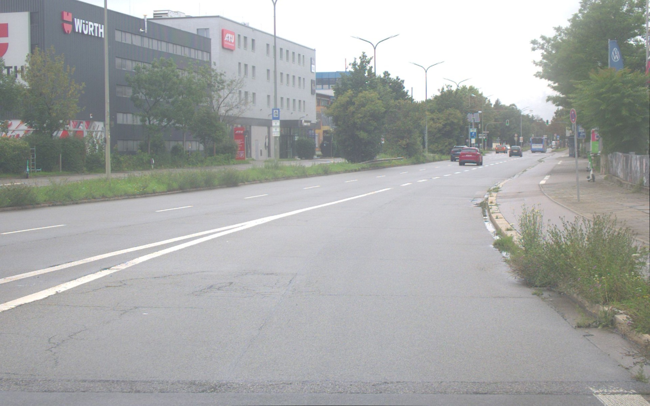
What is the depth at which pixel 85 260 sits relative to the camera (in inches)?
675

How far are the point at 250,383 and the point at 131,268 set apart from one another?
8302 mm

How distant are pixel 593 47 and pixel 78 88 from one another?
3257 centimetres

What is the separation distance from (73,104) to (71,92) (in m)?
1.84

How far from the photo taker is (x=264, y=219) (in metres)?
27.1

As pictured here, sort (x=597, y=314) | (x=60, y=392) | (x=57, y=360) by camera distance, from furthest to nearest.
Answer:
1. (x=597, y=314)
2. (x=57, y=360)
3. (x=60, y=392)

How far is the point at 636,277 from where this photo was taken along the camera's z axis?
11.9 meters

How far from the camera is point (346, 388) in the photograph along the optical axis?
7.94 metres

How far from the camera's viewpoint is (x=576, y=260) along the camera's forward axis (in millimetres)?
13315

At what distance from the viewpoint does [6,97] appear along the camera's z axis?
6623 cm

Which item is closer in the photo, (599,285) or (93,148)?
(599,285)

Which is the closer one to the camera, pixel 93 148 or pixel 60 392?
pixel 60 392

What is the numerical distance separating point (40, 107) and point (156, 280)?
63.8 m

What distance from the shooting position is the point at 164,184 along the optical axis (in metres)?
41.4

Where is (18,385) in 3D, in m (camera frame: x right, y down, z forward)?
(-2.08, 1.27, 7.93)

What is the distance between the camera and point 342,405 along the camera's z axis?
746cm

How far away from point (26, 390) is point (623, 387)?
411 cm

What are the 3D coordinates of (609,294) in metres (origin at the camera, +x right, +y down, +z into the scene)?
(2.87, 0.95, 11.62)

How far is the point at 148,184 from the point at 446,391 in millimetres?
33220

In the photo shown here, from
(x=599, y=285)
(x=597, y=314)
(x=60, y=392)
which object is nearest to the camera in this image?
(x=60, y=392)

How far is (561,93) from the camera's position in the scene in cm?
7826

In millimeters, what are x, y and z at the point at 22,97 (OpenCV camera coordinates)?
(-17329, -5777, 66860)

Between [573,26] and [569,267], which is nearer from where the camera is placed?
[569,267]
